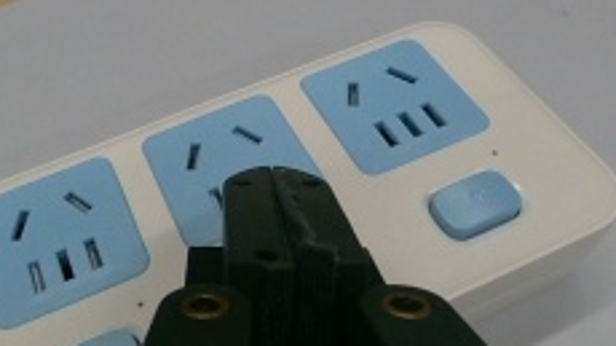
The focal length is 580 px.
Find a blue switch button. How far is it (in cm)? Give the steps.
Location: (478, 205)
Opposite edges: (464, 178), (486, 230)
Size in pixels = √((486 − 464)² + (230 − 178)²) = 56 px
True size ≈ 1.2 cm
Distance from the camera = focal length × true size ÷ size in pixels = 580 × 1.2 ÷ 56 = 12.4 cm
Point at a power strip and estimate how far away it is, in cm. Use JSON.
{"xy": [6, 285], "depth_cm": 12.2}
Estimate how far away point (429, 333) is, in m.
0.07
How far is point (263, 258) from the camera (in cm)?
8.1
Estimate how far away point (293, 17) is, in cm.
20.2
